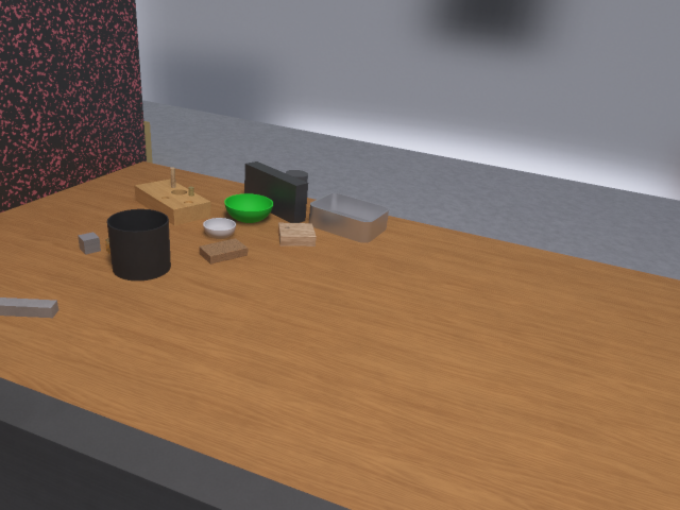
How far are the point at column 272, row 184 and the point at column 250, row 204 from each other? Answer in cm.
~7.1 centimetres
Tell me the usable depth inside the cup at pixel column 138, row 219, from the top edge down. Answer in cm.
~8.7 centimetres
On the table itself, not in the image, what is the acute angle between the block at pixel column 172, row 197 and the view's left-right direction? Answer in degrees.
~44°
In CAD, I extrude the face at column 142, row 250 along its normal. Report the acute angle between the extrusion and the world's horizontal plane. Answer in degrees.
~0°
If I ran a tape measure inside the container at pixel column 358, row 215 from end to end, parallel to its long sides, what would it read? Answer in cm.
~14.2 centimetres
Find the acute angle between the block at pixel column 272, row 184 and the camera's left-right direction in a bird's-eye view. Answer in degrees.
~43°
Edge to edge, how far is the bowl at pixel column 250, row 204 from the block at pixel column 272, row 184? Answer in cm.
~1.0 centimetres
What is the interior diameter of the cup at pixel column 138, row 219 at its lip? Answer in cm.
~9.1 centimetres
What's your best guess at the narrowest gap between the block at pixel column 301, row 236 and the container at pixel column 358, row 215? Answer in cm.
~2.7 centimetres
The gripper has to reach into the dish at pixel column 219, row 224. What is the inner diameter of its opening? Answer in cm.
~6.0 centimetres
